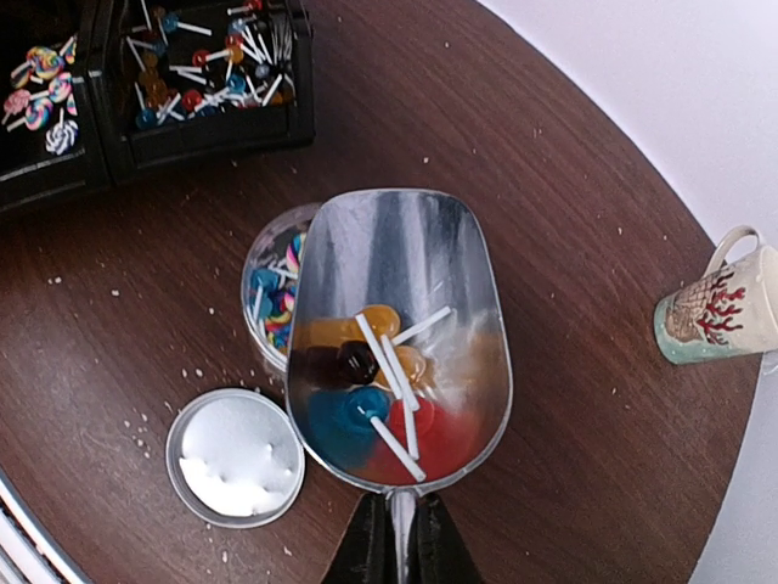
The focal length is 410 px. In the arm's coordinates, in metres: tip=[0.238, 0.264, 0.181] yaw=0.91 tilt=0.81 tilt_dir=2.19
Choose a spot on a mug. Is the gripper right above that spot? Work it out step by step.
Mug: at (720, 316)
Spot straight below the gripper: (401, 510)
Error right in the image ≈ 0.322 m
Error up in the image ≈ 0.089 m
Image right, in the arm's axes = (cos(yaw), sin(yaw)) = (cos(0.91), sin(0.91)) = (0.614, 0.790)
Image up, in the arm's axes = (-sin(yaw), cos(yaw)) = (-0.790, 0.614)
Move = error right * image right + error up * image up = 0.322 * (0.614, 0.790) + 0.089 * (-0.790, 0.614) = (0.127, 0.309) m
Goal = tip + move = (0.238, 0.264) + (0.127, 0.309) = (0.365, 0.573) m
Length of the move = sqrt(0.127^2 + 0.309^2) = 0.334 m
Lined up (within 0.02 m)? 0.334 >= 0.02, so no
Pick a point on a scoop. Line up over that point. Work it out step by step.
Scoop: at (404, 250)
Spot straight below the gripper: (401, 510)
Error right in the image ≈ 0.007 m
Error up in the image ≈ 0.078 m
Image right, in the arm's axes = (cos(yaw), sin(yaw)) = (cos(0.91), sin(0.91)) = (0.614, 0.790)
Image up, in the arm's axes = (-sin(yaw), cos(yaw)) = (-0.790, 0.614)
Move = error right * image right + error up * image up = 0.007 * (0.614, 0.790) + 0.078 * (-0.790, 0.614) = (-0.057, 0.053) m
Goal = tip + move = (0.238, 0.264) + (-0.057, 0.053) = (0.181, 0.317) m
Length of the move = sqrt((-0.057)^2 + 0.053^2) = 0.078 m
Already lined up (within 0.02 m)? 0.078 >= 0.02, so no
